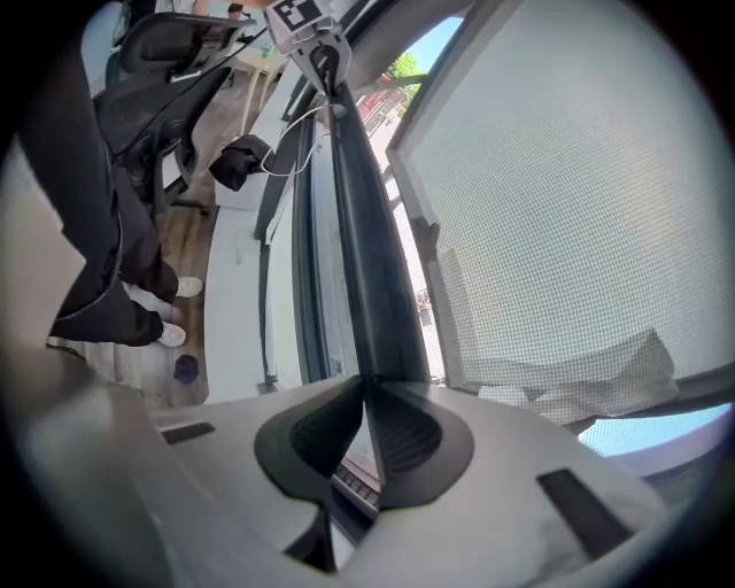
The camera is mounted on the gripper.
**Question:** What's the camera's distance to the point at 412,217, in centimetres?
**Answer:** Around 45.5cm.

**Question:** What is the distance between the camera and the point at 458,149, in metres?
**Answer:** I'd say 0.314m.

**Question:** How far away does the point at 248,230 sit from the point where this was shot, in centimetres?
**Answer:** I'd estimate 94.9cm.

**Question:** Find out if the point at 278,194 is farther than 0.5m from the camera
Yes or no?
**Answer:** Yes.

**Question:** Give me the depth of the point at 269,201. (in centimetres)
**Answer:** Its depth is about 73.7cm.

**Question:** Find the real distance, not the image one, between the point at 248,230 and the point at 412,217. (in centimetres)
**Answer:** Looks like 103.3cm.

